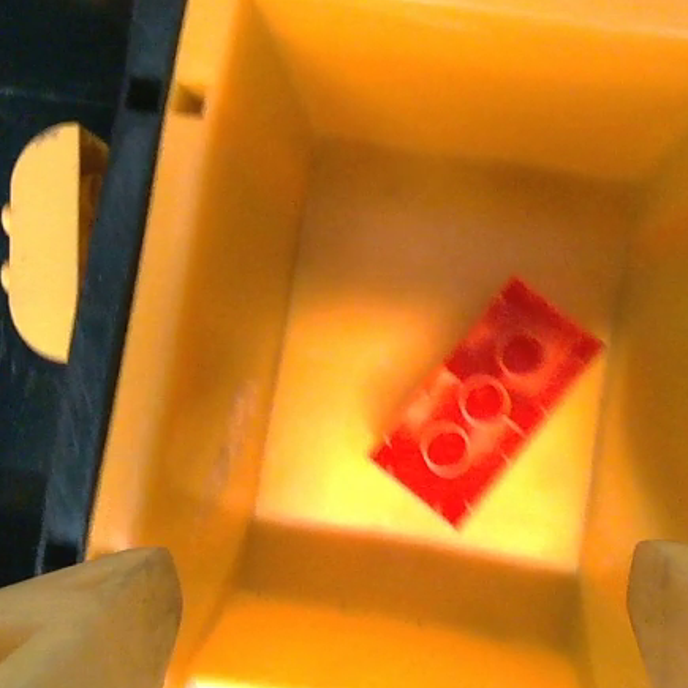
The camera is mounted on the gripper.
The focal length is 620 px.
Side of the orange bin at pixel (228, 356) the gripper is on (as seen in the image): right
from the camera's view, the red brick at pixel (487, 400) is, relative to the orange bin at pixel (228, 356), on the right.
